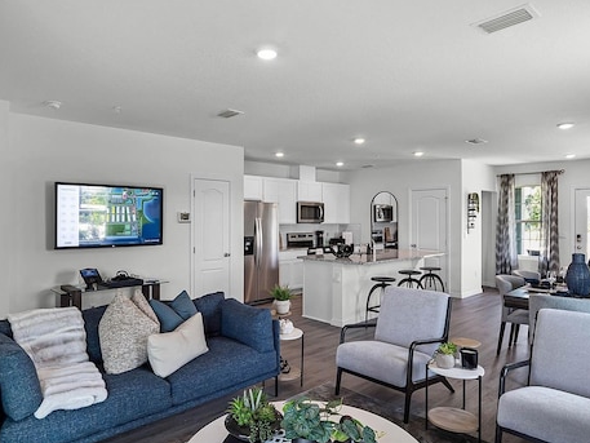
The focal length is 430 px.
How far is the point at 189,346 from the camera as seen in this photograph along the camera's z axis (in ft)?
9.92

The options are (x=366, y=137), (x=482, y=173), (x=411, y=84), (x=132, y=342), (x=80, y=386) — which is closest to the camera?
(x=80, y=386)

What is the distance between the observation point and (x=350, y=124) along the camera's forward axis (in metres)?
4.93

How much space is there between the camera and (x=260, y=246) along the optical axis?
7071mm

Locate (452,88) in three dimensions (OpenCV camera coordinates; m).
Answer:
(1.31, -1.11, 3.62)

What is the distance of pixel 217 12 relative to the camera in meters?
2.24

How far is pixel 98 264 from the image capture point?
491 centimetres

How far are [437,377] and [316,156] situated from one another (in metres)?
4.78

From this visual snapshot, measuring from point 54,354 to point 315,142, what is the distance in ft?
14.0

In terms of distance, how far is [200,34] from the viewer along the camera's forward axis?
2501mm

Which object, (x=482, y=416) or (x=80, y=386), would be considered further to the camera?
(x=482, y=416)

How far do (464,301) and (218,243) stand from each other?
4.49m

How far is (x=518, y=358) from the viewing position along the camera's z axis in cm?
461

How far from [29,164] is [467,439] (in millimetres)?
4725

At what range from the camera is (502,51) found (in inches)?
111

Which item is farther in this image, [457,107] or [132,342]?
[457,107]

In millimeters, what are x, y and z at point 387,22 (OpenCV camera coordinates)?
(514, -1105, 2386)

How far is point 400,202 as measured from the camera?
873cm

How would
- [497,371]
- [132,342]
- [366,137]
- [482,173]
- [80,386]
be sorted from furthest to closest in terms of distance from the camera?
[482,173] > [366,137] > [497,371] > [132,342] > [80,386]

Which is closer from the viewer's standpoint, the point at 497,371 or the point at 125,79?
the point at 125,79

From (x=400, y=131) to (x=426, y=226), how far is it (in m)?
3.49

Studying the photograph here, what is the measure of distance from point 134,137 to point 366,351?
12.3 ft

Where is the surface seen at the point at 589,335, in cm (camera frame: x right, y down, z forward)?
(180, 70, 270)
